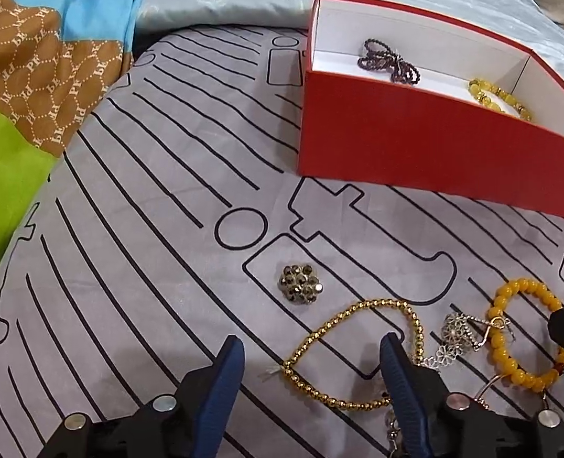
By my estimate, the spot at (382, 44) is 256 millimeters from the camera.
The spot at (551, 359) is at a depth of 117 millimeters.
The spot at (544, 71) appears at a camera distance of 207 millimeters.
From the viewpoint of this photo, the spot at (52, 200) is 167 millimeters away.
The depth of the spot at (370, 206) is 169 millimeters.
The z-distance from the camera to the spot at (354, 270) is 147 millimeters.
By my estimate, the spot at (261, 195) is 171 millimeters from the camera.
